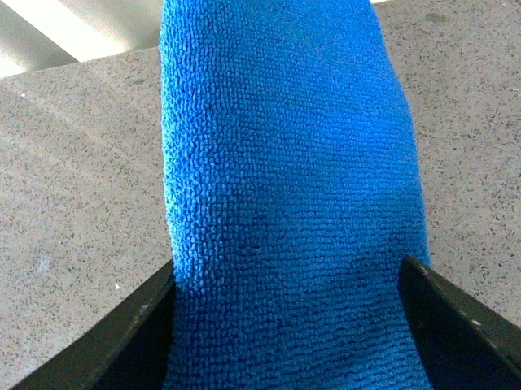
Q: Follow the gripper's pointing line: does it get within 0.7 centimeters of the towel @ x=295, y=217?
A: Nope.
